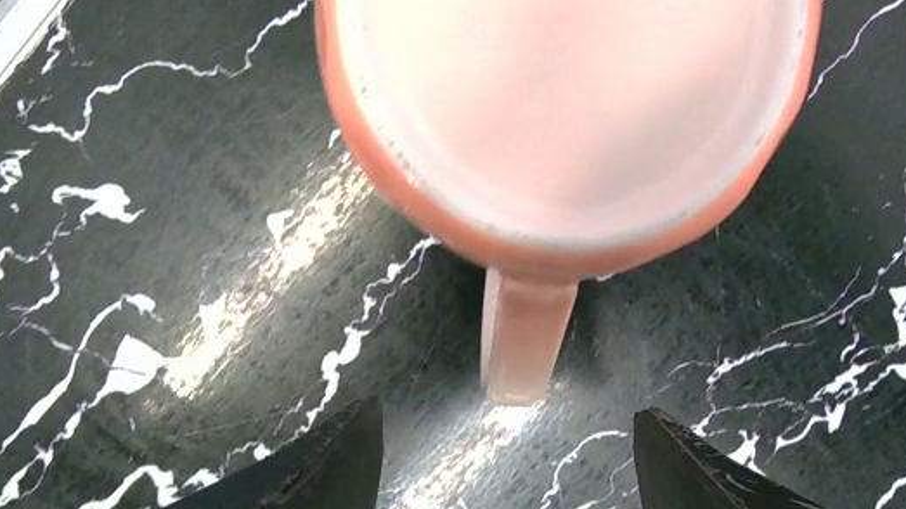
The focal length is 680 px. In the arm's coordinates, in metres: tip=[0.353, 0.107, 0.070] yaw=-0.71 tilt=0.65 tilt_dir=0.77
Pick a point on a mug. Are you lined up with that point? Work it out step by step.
Mug: pixel (563, 90)
Spot straight below the gripper: (507, 408)
Offset right in the picture ≈ 0.005 m
Offset up in the picture ≈ 0.065 m
Picture right, in the arm's axes = (cos(yaw), sin(yaw)) = (cos(-0.71), sin(-0.71)) = (0.758, -0.652)
Picture up, in the arm's axes = (-sin(yaw), cos(yaw)) = (0.652, 0.758)
Move = offset right × picture right + offset up × picture up = 0.005 × (0.758, -0.652) + 0.065 × (0.652, 0.758) = (0.046, 0.046) m
Goal = tip + move = (0.353, 0.107) + (0.046, 0.046) = (0.399, 0.153) m
Distance to move = √(0.046² + 0.046²) = 0.065 m
Lined up (within 0.02 m)? 0.065 ≥ 0.02, so no
